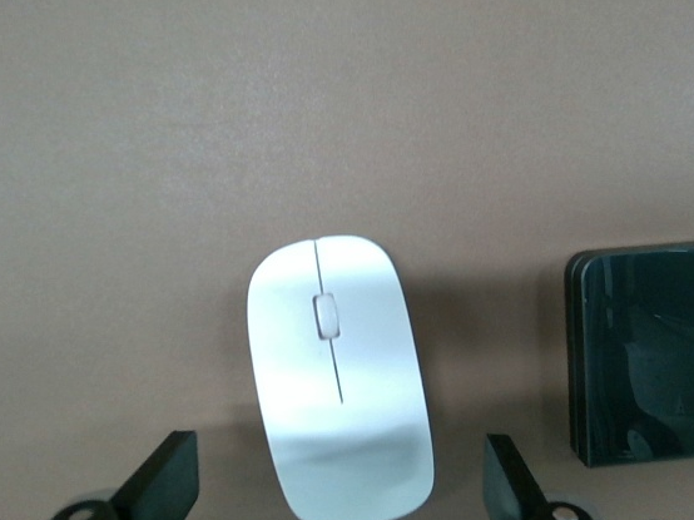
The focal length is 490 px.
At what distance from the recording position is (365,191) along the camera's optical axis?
0.19 metres

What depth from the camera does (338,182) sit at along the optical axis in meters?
0.19

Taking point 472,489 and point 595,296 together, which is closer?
point 595,296

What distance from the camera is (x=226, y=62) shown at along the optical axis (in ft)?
0.60

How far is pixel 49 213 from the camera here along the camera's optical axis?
18.9 cm

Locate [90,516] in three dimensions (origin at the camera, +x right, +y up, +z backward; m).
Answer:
(-0.056, -0.056, -0.108)

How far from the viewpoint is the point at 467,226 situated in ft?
0.62

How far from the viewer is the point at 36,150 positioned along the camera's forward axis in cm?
18.7

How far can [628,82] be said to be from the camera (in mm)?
185

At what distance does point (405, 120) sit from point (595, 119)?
76mm

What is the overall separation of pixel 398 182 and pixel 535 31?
79mm

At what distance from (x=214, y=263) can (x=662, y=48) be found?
194 mm

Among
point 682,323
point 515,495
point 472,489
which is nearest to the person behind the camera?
point 515,495

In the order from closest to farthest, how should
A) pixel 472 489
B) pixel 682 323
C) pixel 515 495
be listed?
pixel 515 495 → pixel 682 323 → pixel 472 489

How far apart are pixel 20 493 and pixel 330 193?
171 millimetres

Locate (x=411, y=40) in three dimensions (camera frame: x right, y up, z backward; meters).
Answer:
(0.025, 0.084, -0.183)

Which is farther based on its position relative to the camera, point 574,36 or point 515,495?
point 574,36

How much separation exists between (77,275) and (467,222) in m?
0.15

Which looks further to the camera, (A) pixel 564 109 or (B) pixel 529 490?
(A) pixel 564 109

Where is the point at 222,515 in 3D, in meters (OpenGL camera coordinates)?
(-0.051, -0.104, -0.199)

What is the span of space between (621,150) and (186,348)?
0.19 metres

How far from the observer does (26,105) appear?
0.18 meters

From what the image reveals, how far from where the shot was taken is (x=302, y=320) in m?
0.18
